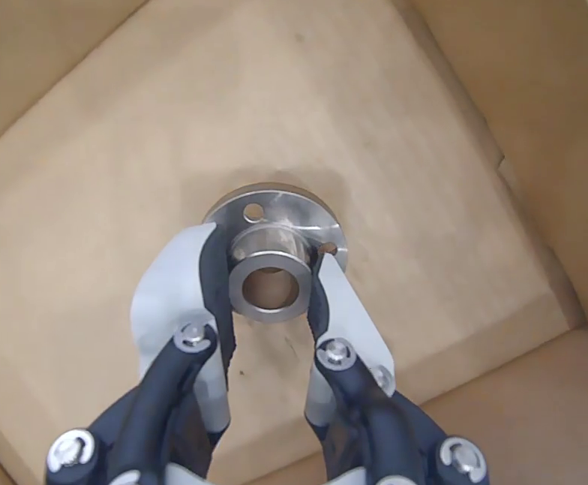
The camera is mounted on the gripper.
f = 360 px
(1) Quick one: depth of the spot at pixel (264, 226) in cm? A rough figure will do.
Solution: 12 centimetres
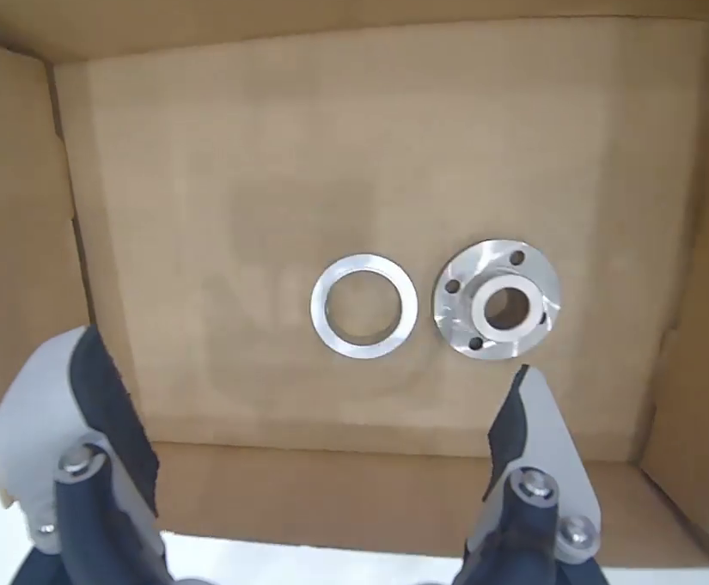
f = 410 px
(2) Quick one: depth of the flanged metal hub at (498, 301) in cm? A rough figure will do.
Solution: 19 centimetres
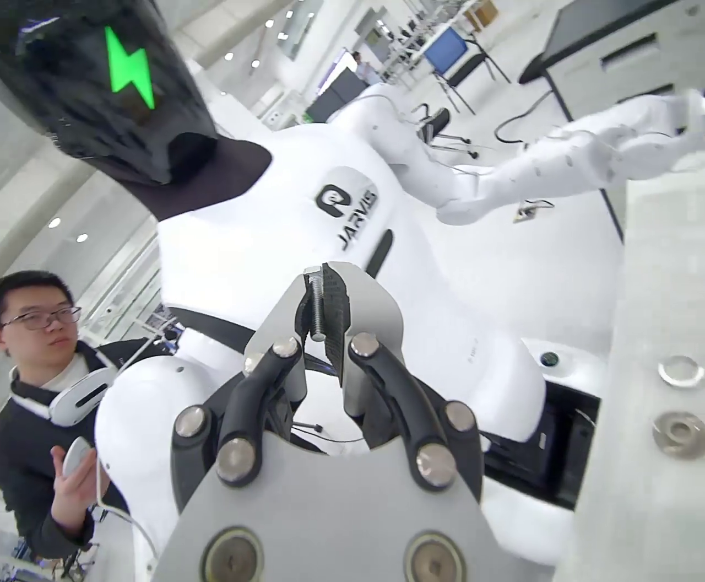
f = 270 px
(3) Quick one: depth of the spot at pixel (244, 289) in cm? A rough figure will do.
Solution: 25 centimetres
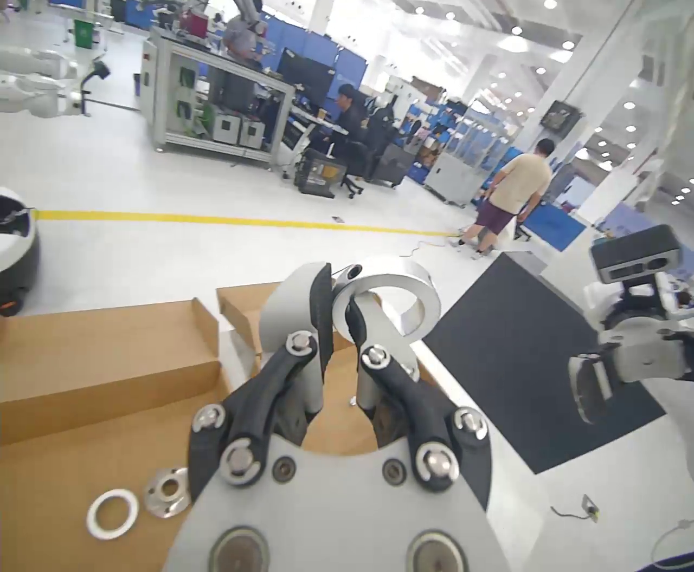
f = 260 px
(4) Quick one: depth of the spot at pixel (58, 361) in cm? A rough figure will do.
Solution: 34 centimetres
